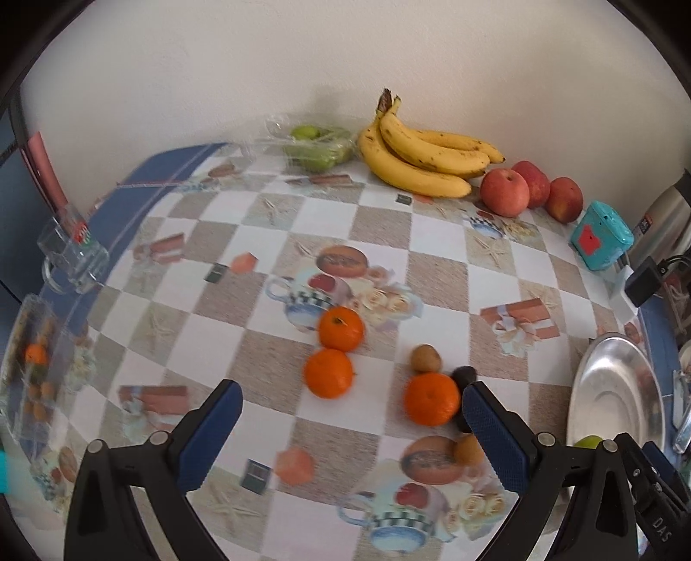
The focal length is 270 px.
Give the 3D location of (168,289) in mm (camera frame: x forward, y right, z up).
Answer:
(250, -205, 16)

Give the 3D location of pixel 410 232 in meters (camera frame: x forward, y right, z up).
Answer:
(0.292, 0.069, 0.082)

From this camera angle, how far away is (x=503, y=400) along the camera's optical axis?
0.644 ft

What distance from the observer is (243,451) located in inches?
6.78

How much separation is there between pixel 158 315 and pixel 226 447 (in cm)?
16.0

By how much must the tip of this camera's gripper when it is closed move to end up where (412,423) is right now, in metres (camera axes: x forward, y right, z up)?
(0.059, 0.049, -0.059)

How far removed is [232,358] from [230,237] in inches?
6.01

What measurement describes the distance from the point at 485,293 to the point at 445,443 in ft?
0.518

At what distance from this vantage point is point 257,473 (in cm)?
16.3

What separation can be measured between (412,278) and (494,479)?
0.206m

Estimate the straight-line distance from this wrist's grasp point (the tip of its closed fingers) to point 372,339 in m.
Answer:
0.099

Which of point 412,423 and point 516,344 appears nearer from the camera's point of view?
point 412,423

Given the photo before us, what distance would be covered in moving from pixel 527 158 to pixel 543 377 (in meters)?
0.395

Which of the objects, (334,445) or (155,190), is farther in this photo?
(155,190)

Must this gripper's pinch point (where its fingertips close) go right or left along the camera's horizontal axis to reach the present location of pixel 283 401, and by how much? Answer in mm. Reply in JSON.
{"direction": "left", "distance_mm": 53}

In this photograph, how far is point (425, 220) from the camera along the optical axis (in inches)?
11.98

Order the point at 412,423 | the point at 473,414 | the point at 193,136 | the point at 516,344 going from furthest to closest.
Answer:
the point at 193,136 → the point at 516,344 → the point at 412,423 → the point at 473,414

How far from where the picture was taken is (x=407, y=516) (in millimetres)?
147

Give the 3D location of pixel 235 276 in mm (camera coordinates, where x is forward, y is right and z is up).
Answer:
(260, -120, 29)

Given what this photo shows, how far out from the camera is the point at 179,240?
28.7 cm

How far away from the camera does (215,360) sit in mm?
211

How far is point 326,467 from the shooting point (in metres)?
0.170

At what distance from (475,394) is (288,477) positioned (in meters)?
0.150

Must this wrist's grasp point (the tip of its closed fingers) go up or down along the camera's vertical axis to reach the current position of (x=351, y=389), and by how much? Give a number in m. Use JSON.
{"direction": "down", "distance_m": 0.034}

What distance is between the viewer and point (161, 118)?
1.300 feet

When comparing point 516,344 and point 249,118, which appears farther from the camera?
point 249,118

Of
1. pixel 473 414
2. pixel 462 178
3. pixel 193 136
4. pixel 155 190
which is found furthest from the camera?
pixel 193 136
